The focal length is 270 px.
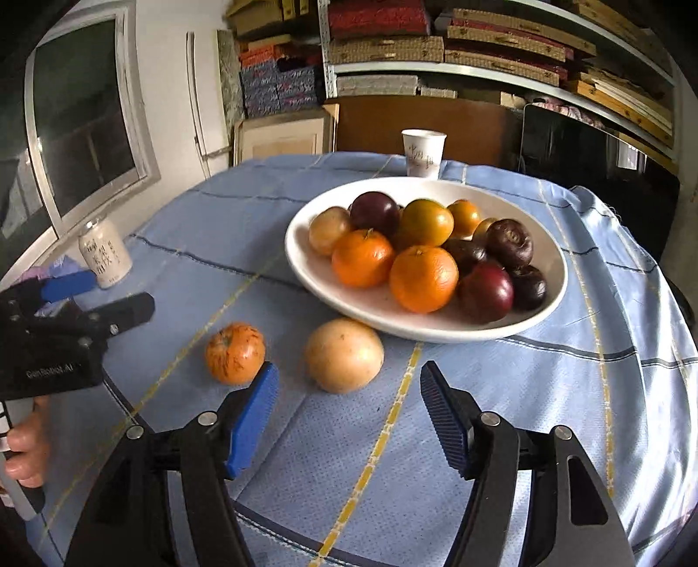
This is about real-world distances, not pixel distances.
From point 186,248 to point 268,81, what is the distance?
1489 mm

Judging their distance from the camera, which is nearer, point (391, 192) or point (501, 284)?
point (501, 284)

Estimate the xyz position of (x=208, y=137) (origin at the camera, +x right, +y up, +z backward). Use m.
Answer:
(-0.821, 0.923, -1.185)

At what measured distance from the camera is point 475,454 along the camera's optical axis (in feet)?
0.20

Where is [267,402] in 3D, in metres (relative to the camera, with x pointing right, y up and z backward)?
(-0.034, -0.042, -0.099)

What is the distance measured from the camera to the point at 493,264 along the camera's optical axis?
0.16 metres

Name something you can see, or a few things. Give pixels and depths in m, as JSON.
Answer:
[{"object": "yellow fruit", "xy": [345, 353], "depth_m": 0.142}, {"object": "plate", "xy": [554, 279], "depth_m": 0.173}]

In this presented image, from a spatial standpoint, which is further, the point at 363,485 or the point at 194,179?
the point at 194,179

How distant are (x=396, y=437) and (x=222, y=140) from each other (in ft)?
5.68

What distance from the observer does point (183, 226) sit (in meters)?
0.36

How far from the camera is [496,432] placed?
65mm

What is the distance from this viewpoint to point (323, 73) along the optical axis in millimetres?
1001

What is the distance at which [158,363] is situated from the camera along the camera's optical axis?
0.571ft

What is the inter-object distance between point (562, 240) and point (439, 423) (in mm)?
333

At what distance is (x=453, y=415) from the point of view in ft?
0.25

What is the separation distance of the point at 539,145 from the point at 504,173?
692mm

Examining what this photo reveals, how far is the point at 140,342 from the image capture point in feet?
0.63

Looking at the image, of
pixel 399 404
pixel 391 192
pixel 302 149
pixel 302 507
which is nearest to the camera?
pixel 302 507
